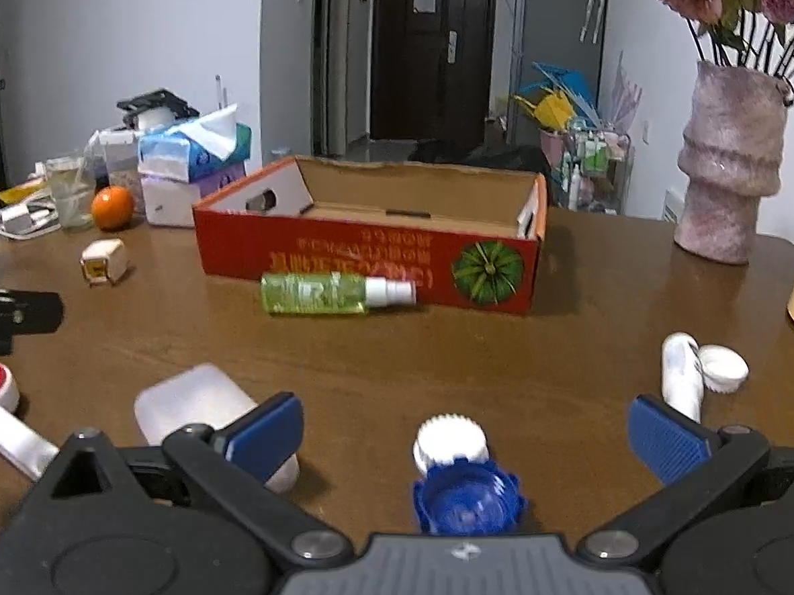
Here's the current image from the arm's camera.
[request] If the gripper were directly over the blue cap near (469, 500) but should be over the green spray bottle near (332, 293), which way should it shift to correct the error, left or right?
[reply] left
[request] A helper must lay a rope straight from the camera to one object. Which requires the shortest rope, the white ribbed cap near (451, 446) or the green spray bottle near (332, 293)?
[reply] the white ribbed cap
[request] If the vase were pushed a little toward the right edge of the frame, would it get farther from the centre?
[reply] yes
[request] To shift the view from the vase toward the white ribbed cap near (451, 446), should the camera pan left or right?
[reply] left
